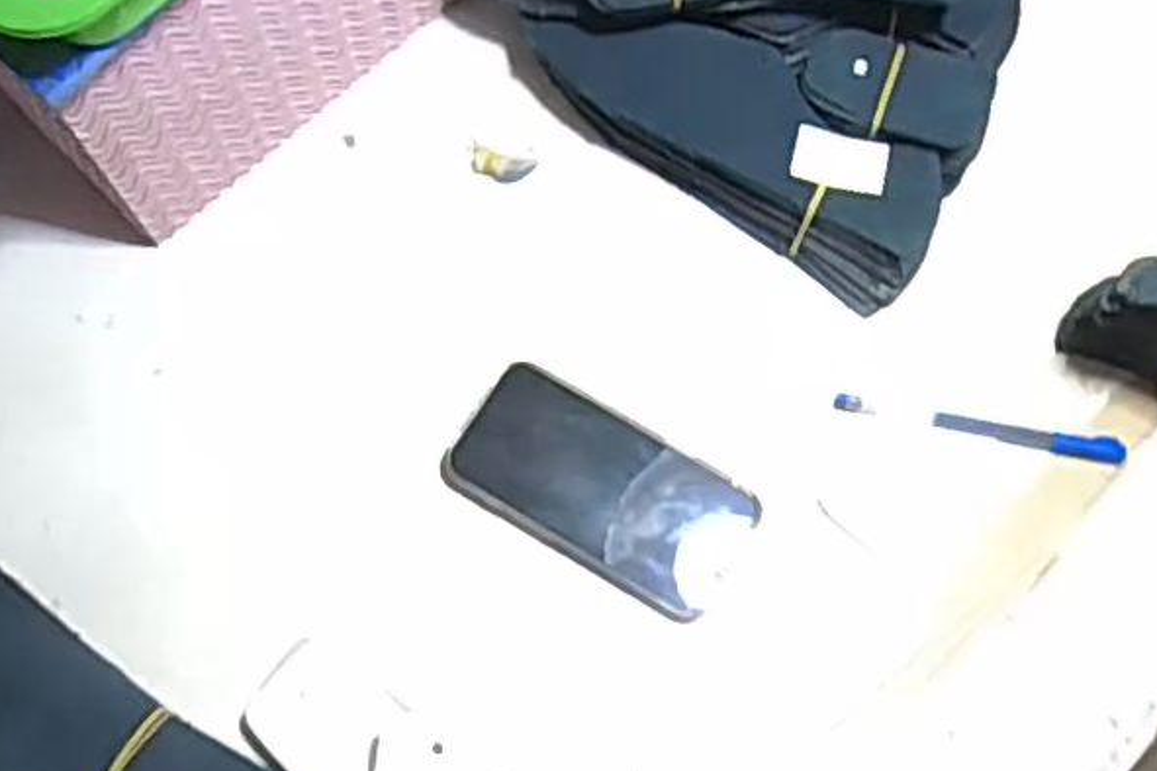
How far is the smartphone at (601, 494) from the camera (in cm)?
57.2
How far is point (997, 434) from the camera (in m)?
0.577
